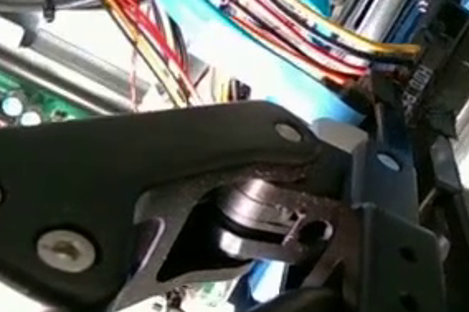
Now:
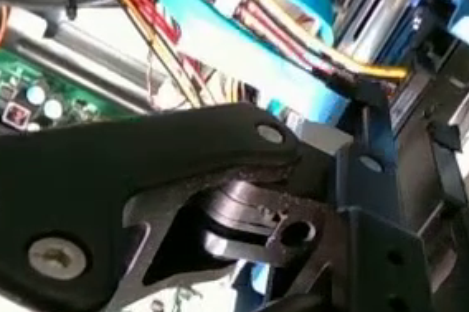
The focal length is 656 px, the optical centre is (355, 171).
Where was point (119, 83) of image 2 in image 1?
[101, 93]
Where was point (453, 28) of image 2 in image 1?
[467, 4]
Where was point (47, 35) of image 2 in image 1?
[23, 44]
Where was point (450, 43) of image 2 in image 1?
[463, 23]
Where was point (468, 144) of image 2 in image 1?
out of view
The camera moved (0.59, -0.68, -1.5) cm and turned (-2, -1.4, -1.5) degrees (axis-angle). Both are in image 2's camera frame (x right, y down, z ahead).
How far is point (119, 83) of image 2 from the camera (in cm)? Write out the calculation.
Match in image 1: (101, 93)
Lens distortion: small
Without the rotation = (101, 93) rotated by (2, 1.4, 1.5) degrees = (120, 64)
Disparity in y = 64 - 83 = -19 px
Pixels from centre = 64 - 171 = -107 px
Depth = (focal length * move down - pixels from centre * move ahead) / disparity = (656 * (-0.68) - (-107) * (-1.5)) / (-19) = (-446.08 - 160.5) / (-19) = -606.58 / (-19) = 31.9 cm
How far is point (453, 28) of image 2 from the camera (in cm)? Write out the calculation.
Match in image 1: (467, 4)
Lens distortion: small
Without the rotation = (467, 4) rotated by (2, 1.4, 1.5) degrees = (489, -18)
Disparity in y = -18 - 28 = -46 px
Pixels from centre = -18 - 171 = -189 px
Depth = (focal length * move down - pixels from centre * move ahead) / disparity = (656 * (-0.68) - (-189) * (-1.5)) / (-46) = (-446.08 - 283.5) / (-46) = -729.58 / (-46) = 15.9 cm
